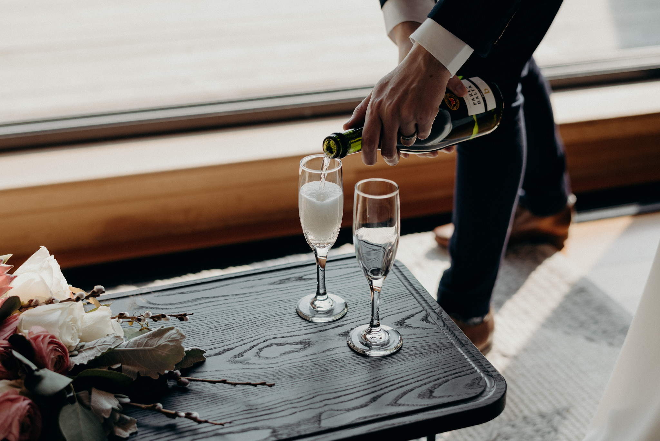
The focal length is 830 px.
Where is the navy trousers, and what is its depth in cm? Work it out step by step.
Location: (501, 188)
Edges: (459, 318), (544, 32)
Span in the image = √((544 - 459)² + (318 - 32)²) = 298 px
True span ≈ 50.4 cm
Depth = focal length · true span / span in the image = 830 · 50.4 / 298 = 140.4 cm
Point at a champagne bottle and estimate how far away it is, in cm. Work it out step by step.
Location: (445, 124)
Edges: (326, 155), (503, 103)
Span in the image = √((503 - 326)² + (155 - 103)²) = 184 px
True span ≈ 26.7 cm
Depth = focal length · true span / span in the image = 830 · 26.7 / 184 = 120.4 cm
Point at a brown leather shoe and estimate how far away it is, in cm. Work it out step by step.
Location: (527, 227)
Edges: (435, 236), (570, 223)
Span in the image = √((570 - 435)² + (236 - 223)²) = 136 px
True span ≈ 30.1 cm
Depth = focal length · true span / span in the image = 830 · 30.1 / 136 = 183.7 cm
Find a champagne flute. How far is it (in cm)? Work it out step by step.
Location: (375, 259)
Edges: (374, 355), (377, 178)
Span in the image = √((377 - 374)² + (355 - 178)²) = 177 px
True span ≈ 21.7 cm
Depth = focal length · true span / span in the image = 830 · 21.7 / 177 = 101.8 cm
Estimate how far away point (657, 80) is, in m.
2.352
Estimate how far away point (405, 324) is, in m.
1.094
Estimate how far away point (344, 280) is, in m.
1.192
